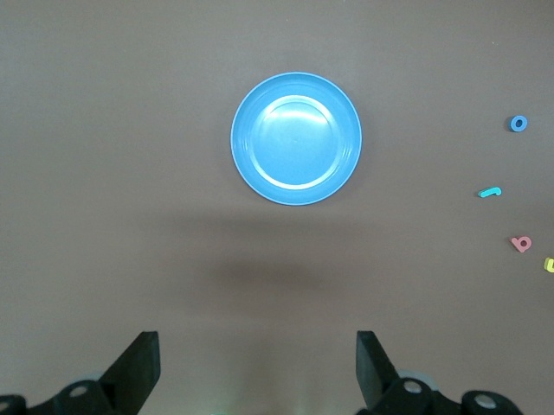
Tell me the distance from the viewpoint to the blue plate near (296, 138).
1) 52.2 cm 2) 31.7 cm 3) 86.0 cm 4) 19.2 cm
1

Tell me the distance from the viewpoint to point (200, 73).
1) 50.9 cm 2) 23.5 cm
1

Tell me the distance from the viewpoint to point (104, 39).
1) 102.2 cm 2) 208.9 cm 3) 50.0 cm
3

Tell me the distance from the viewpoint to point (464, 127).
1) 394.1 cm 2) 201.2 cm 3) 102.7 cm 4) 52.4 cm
4

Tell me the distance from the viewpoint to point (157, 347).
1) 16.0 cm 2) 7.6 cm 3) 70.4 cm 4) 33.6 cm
1

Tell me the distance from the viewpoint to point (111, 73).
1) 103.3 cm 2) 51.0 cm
2

